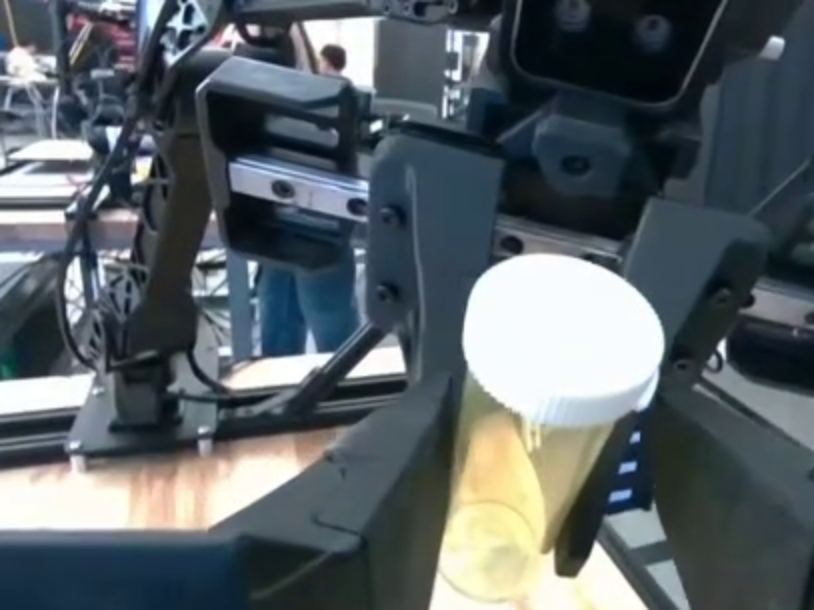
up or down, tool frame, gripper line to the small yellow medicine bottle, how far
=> Up 0.7 inches.
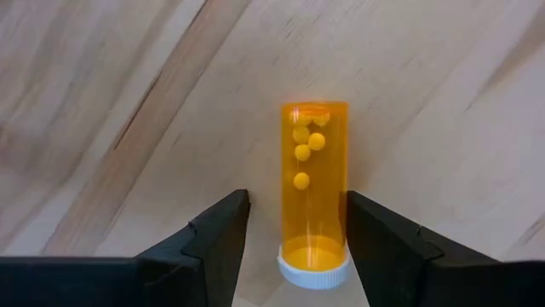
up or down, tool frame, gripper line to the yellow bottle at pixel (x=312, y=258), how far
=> Down 0.5 inches.
